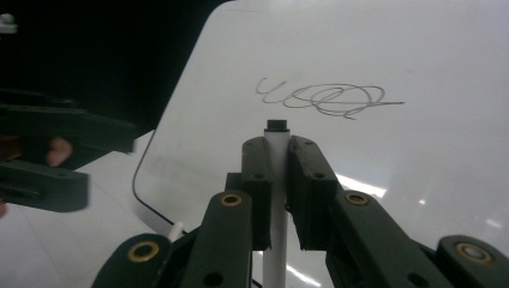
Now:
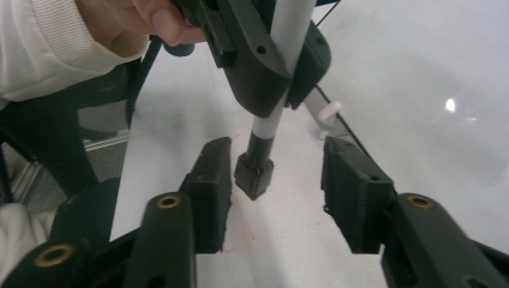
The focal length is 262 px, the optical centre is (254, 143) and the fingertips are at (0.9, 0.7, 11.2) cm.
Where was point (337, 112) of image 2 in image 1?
[182, 229]
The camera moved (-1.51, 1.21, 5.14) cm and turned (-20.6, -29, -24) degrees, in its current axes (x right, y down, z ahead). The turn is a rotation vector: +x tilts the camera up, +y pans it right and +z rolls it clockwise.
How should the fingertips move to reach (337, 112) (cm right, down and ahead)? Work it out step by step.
Match in image 1: (182, 229)
Lens distortion: small
With the camera's turn undone = (182, 229) rotated by (20.6, 29, 24) degrees = (308, 125)
Disparity in x = 308 − 337 = -29 px
Pixels from centre = 308 − 254 = 54 px
Depth = (focal length × move right − pixels from centre × move ahead) / disparity = (262 × (-1.51) − 54 × 5.14) / (-29) = (-395.62 − 277.56) / (-29) = -673.18 / (-29) = 23.2 cm
Right of the camera ≈ 7.5 cm
Down from the camera ≈ -2.8 cm
Offset = (right, down, depth) − fingertips = (7.5, -2.8, 23.2) − (0.9, 0.7, 11.2) = (6.6, -3.5, 12.0) cm
If I closed now, would that point be between the fingertips? no
